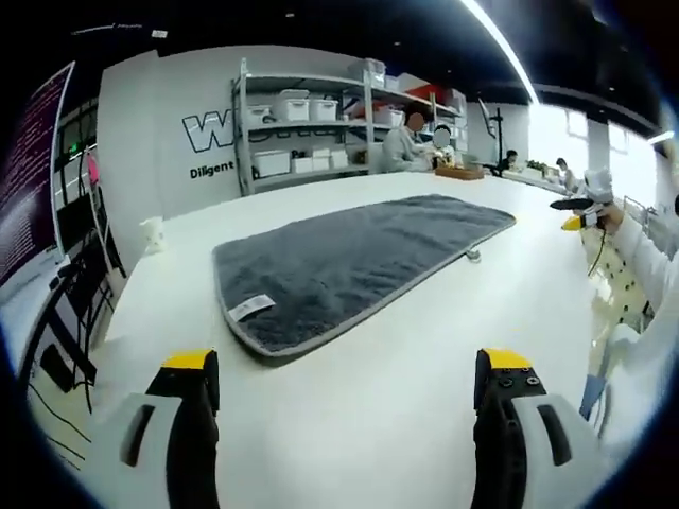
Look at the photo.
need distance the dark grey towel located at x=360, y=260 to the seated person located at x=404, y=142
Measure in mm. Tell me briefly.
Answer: Around 1546 mm.
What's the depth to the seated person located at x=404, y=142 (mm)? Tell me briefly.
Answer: The camera is 1532 mm from the seated person located at x=404, y=142.
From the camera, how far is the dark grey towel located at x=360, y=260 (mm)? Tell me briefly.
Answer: Depth: 333 mm.
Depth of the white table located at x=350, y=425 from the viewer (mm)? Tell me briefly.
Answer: 125 mm, roughly.
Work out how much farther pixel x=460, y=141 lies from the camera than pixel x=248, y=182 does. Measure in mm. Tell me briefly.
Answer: Around 2025 mm deeper.
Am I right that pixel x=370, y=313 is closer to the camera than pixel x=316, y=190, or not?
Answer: yes
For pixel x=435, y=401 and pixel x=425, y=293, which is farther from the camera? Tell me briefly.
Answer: Farther: pixel x=425, y=293
